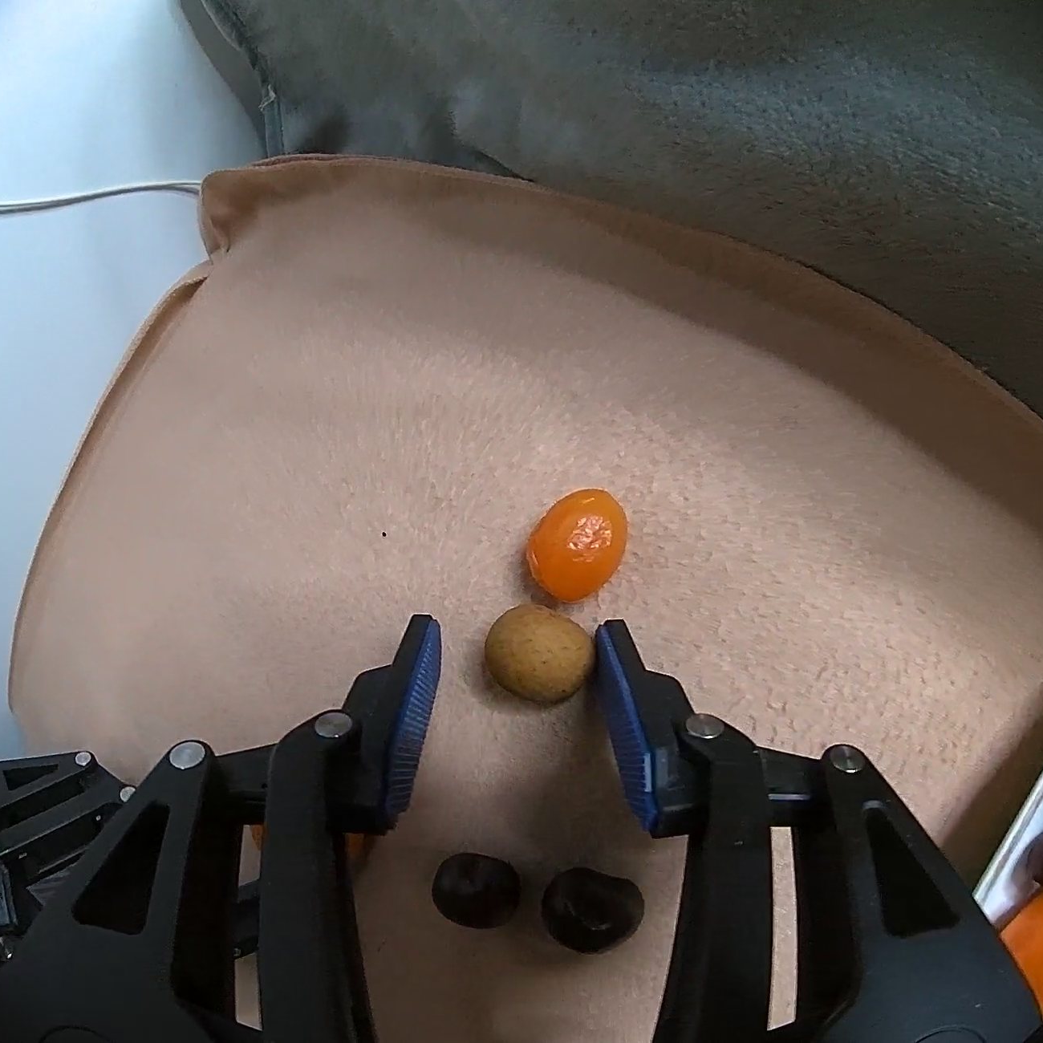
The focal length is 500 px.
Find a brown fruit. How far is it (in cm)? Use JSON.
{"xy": [539, 664], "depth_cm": 11.1}
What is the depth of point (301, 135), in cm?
18.0
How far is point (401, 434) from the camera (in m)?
0.159
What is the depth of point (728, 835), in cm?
5.1
